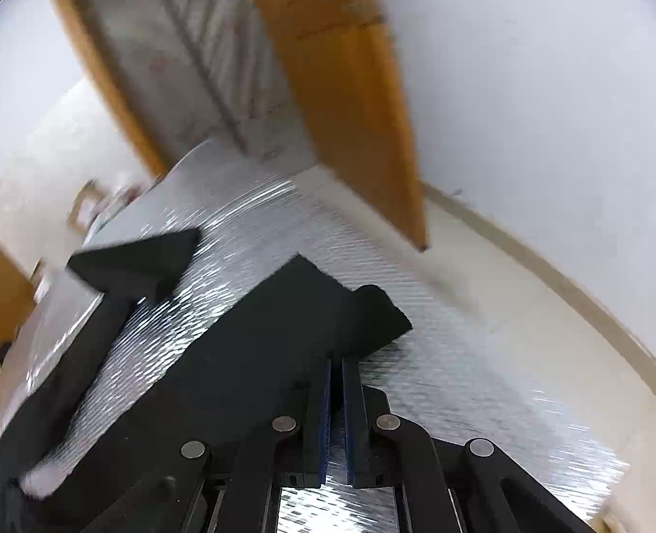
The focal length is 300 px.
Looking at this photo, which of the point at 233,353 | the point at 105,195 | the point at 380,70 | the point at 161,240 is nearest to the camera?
the point at 233,353

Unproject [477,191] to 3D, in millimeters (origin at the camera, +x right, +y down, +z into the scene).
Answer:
(568, -295, 1015)

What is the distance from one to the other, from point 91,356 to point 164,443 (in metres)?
0.170

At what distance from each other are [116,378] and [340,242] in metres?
0.223

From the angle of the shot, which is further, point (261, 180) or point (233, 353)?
point (261, 180)

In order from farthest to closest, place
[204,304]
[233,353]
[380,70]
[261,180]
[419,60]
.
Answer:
[419,60] → [380,70] → [261,180] → [204,304] → [233,353]

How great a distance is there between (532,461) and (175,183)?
55.3cm

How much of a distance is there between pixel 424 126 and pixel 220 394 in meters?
1.190

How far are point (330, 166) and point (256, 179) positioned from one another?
1426 millimetres

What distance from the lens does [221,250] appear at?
10.07 inches

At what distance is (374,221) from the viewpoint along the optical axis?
136.5 centimetres

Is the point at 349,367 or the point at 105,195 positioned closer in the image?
the point at 349,367

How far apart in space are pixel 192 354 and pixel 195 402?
0.120 ft

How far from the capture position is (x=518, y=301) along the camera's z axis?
88.2 cm

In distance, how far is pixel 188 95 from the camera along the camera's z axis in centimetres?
126.4

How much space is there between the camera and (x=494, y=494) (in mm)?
44

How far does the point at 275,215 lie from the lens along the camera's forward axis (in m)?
0.263

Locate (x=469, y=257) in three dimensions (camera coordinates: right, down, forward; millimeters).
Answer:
(546, -40, 1063)

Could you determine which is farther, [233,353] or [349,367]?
[233,353]

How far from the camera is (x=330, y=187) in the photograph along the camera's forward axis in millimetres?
1651

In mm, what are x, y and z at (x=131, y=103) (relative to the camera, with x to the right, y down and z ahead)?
(-1001, -846, 1101)

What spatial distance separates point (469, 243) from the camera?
110.1 centimetres

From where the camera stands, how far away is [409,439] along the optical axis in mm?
67
